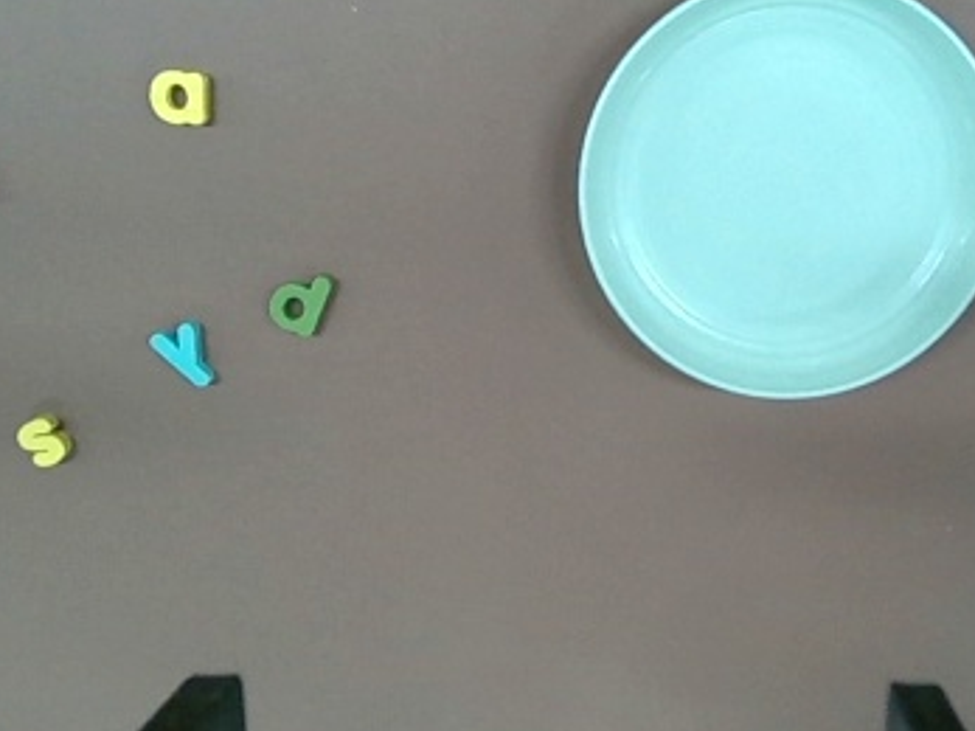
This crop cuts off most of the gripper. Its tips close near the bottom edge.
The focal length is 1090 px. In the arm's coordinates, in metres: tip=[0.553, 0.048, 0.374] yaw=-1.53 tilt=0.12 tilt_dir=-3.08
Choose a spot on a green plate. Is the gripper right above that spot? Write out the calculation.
Green plate: pixel (796, 186)
Where the gripper would land: (614, 262)
Gap right in the picture ≈ 0.086 m
Gap up in the picture ≈ 0.034 m
Picture right, in the arm's axes = (cos(yaw), sin(yaw)) = (cos(-1.53), sin(-1.53)) = (0.041, -0.999)
Picture up, in the arm's axes = (-sin(yaw), cos(yaw)) = (0.999, 0.041)
Move = gap right × picture right + gap up × picture up = 0.086 × (0.041, -0.999) + 0.034 × (0.999, 0.041) = (0.037, -0.085) m
Goal = tip + move = (0.553, 0.048) + (0.037, -0.085) = (0.590, -0.037) m
Length of the move = √(0.037² + (-0.085)²) = 0.093 m
Lined up (within 0.02 m)? 0.093 ≥ 0.02, so no
